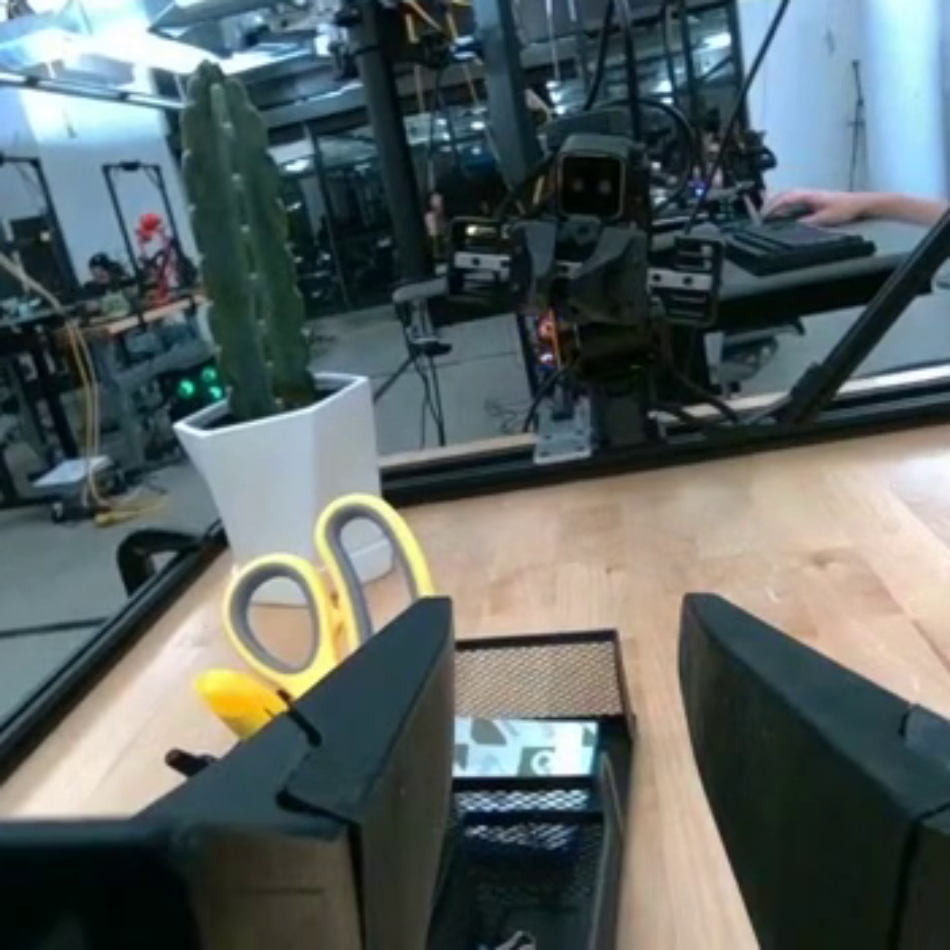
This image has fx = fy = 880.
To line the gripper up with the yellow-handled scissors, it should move 8 cm to the left and 10 cm down.
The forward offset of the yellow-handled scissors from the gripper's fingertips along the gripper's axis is 13 cm.
